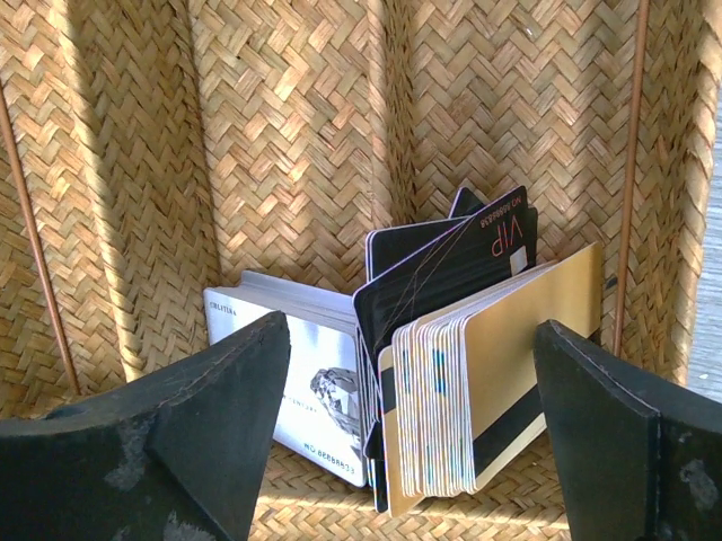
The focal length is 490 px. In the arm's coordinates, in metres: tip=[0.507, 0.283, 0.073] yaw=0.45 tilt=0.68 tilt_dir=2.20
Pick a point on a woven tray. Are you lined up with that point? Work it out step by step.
Woven tray: at (243, 130)
Going straight down, the gripper lands at: (410, 327)
Error right in the picture ~ -0.072 m
Error up in the picture ~ 0.062 m
Picture right, in the arm's axes = (cos(yaw), sin(yaw)) = (cos(0.45), sin(0.45)) = (0.900, 0.435)
Picture up, in the arm's axes = (-sin(yaw), cos(yaw)) = (-0.435, 0.900)
Move = error right * picture right + error up * picture up = -0.072 * (0.900, 0.435) + 0.062 * (-0.435, 0.900) = (-0.092, 0.024) m
New position = tip + move = (0.507, 0.283) + (-0.092, 0.024) = (0.415, 0.307) m
Length of the move = sqrt((-0.092)**2 + 0.024**2) = 0.095 m
Lined up (within 0.02 m)? 0.095 >= 0.02, so no
